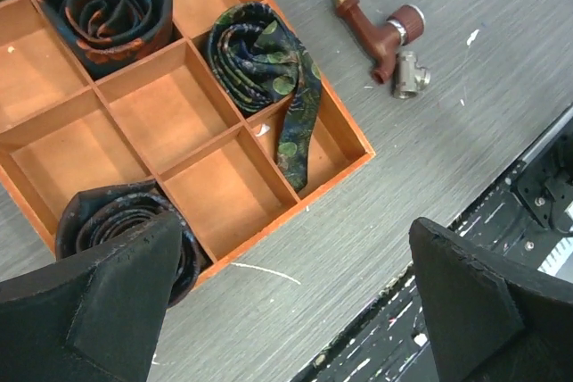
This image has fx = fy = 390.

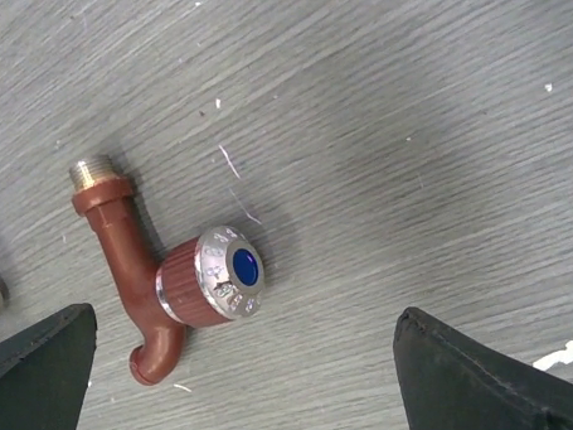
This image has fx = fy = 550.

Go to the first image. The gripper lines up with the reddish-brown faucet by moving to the right.
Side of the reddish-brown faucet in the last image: left.
